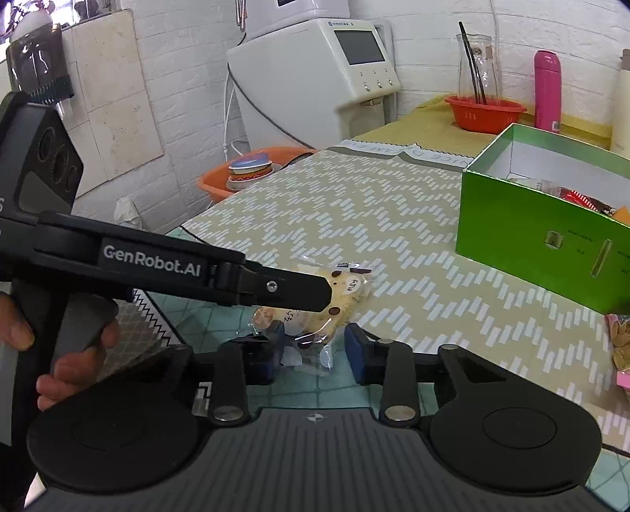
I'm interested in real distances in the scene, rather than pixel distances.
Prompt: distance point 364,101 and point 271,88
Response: 0.276 metres

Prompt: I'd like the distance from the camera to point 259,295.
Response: 0.107 metres

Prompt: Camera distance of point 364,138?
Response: 0.517 metres

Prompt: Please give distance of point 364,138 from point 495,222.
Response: 0.398 metres

